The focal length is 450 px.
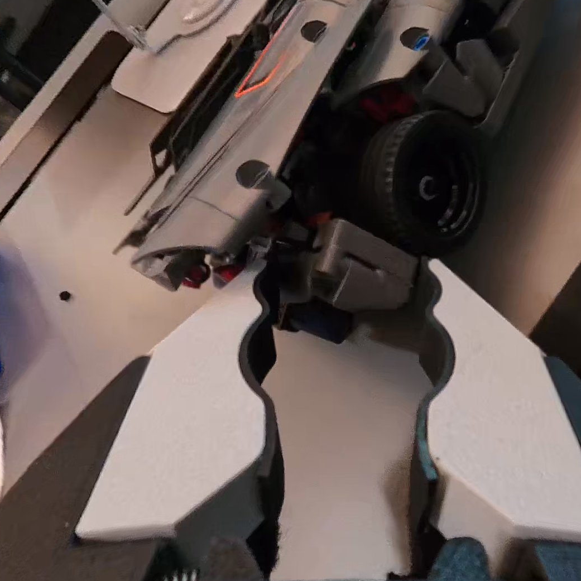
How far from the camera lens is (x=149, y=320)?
28.6 centimetres

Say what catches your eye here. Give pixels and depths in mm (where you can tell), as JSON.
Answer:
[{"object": "grey lego car", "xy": [335, 96]}, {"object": "white table", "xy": [75, 212], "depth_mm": 412}, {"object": "black wheel", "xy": [428, 183], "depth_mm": 137}]

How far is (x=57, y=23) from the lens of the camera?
1216 millimetres

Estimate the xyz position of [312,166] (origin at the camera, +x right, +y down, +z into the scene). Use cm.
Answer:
(0.9, -3.6, 13.3)

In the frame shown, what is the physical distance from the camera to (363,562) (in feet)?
0.497

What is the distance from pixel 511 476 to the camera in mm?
63

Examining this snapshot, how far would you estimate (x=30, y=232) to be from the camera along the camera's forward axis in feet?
1.462

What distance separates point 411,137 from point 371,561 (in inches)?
5.52

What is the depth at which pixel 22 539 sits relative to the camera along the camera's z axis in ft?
0.213

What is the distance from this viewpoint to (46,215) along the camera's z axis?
443 millimetres

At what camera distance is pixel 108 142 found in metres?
0.436

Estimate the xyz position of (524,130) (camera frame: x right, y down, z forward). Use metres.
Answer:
(0.105, -0.070, 0.186)
